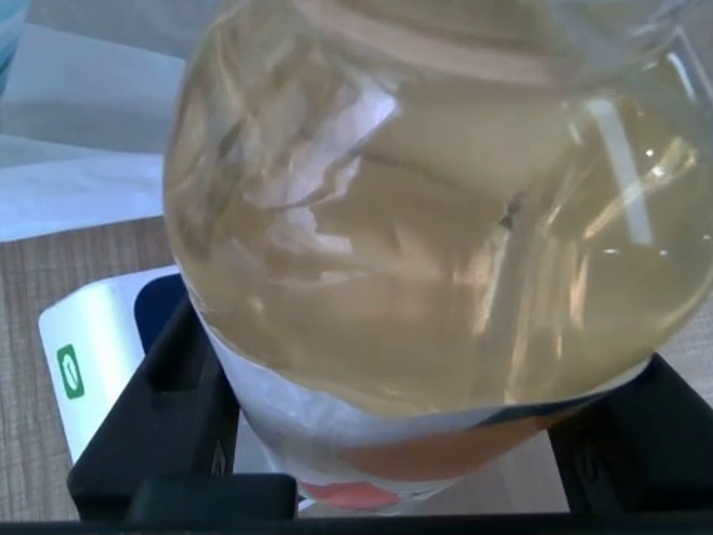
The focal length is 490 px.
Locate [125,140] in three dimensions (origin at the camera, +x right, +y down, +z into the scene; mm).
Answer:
(-105, -58, 216)

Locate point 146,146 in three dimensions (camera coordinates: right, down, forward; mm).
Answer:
(-98, -56, 222)

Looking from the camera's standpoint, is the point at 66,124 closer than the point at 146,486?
No

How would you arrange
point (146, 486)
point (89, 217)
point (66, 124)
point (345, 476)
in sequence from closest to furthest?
point (146, 486) → point (345, 476) → point (89, 217) → point (66, 124)

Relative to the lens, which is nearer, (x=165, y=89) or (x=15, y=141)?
(x=15, y=141)

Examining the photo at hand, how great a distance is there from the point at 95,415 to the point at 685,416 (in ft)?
0.52

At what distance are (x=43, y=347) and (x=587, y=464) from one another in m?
0.18

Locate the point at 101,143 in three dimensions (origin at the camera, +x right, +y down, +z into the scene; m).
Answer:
(-0.113, -0.055, 0.210)

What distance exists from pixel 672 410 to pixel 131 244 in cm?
20.7

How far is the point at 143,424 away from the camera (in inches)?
2.84

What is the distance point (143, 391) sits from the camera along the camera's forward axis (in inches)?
3.05

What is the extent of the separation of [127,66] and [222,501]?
0.745 ft

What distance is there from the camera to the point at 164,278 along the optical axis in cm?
16.7

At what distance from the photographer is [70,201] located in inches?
6.57

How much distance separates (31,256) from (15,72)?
78mm

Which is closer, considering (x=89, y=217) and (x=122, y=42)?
(x=89, y=217)

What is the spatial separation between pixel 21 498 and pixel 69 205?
0.340ft

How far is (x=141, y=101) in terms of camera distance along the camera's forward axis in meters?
0.22

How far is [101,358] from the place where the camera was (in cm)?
15.1

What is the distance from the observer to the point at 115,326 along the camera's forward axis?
0.501ft

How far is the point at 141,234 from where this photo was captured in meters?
0.22

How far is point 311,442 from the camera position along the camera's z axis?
8.0 cm

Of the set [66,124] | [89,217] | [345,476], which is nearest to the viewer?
[345,476]
